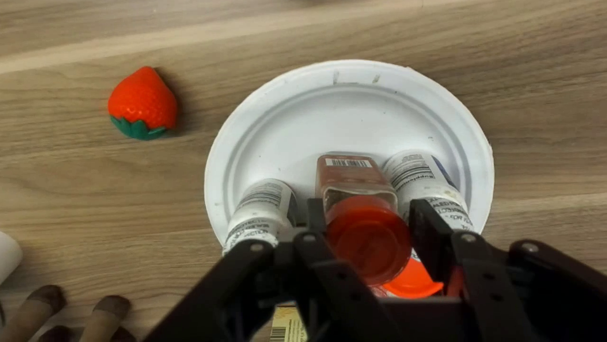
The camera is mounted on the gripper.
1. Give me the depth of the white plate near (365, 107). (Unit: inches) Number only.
10
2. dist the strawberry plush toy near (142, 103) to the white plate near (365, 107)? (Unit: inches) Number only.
6
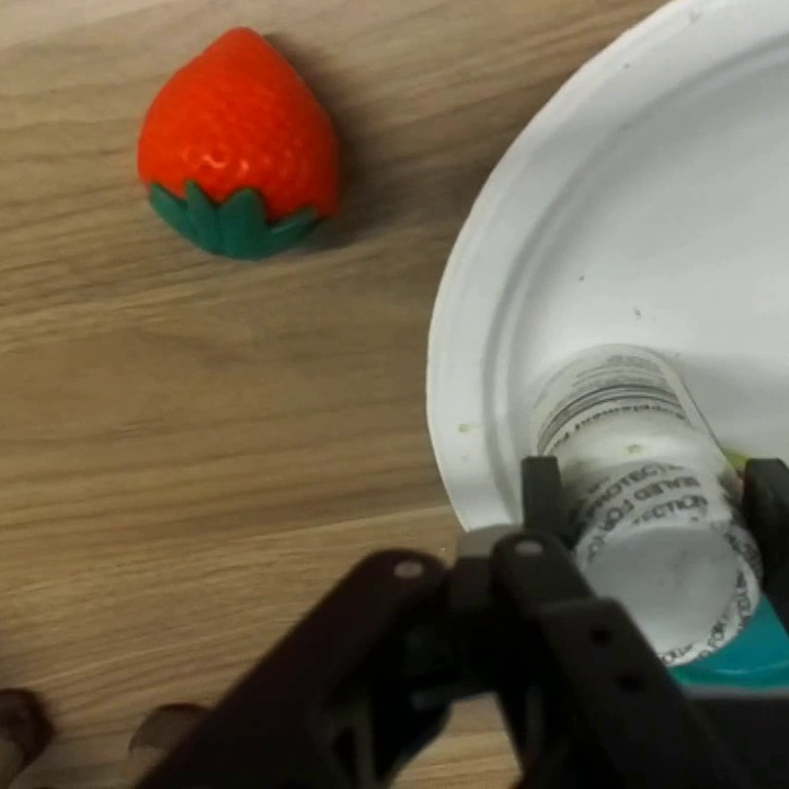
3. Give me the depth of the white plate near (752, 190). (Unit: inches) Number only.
8
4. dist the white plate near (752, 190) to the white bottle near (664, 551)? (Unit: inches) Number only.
4
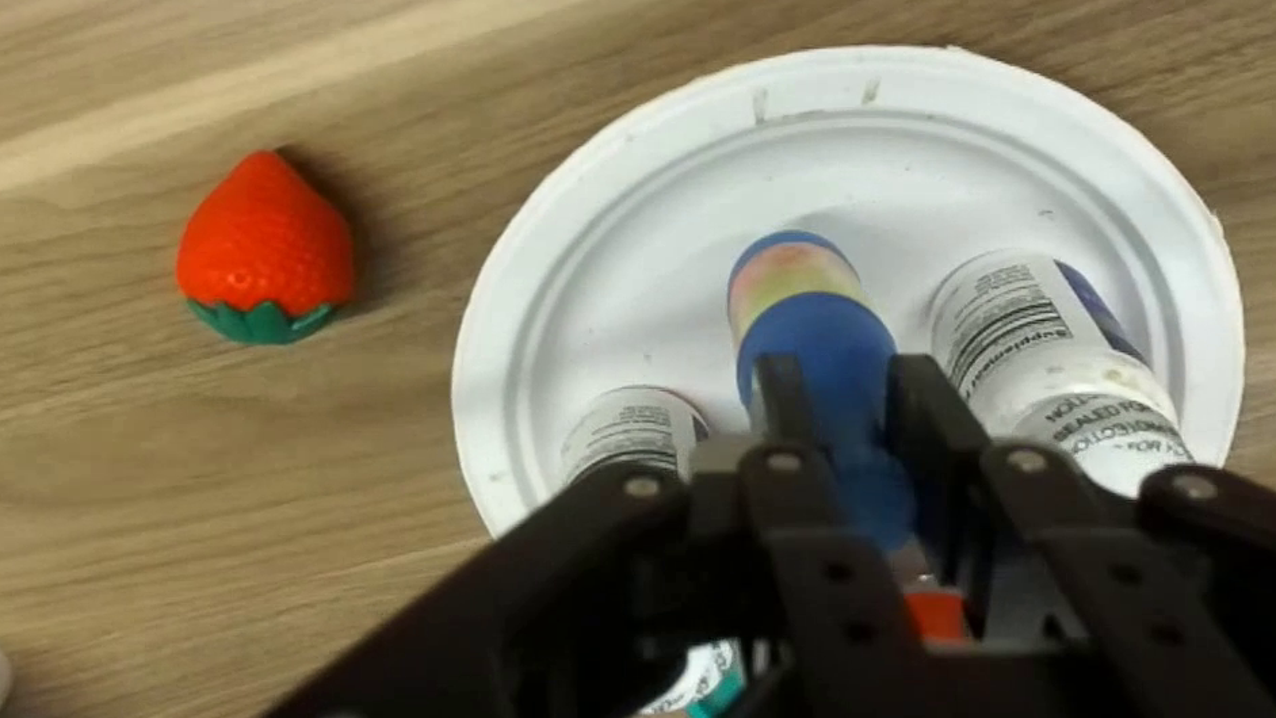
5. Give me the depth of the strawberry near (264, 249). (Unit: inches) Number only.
9
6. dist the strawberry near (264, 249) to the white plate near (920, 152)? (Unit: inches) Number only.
7
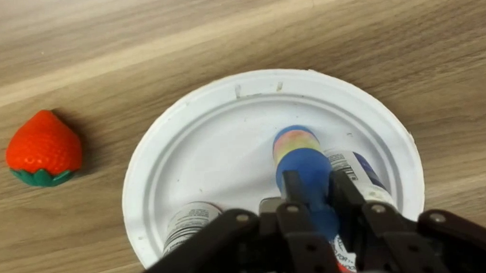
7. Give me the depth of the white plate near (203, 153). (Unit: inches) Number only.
10
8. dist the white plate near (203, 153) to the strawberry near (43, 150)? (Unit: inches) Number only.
4
